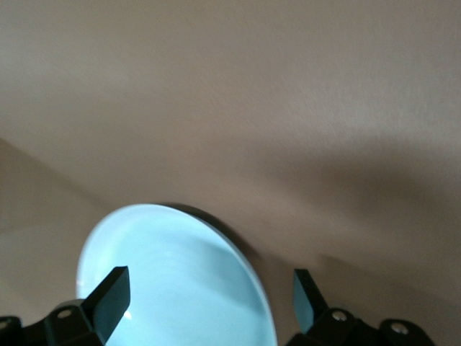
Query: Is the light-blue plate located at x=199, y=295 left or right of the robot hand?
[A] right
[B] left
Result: [B]
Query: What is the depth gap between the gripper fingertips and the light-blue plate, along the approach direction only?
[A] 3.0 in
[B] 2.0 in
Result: [B]
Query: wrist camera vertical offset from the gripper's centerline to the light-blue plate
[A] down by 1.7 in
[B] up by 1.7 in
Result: [A]
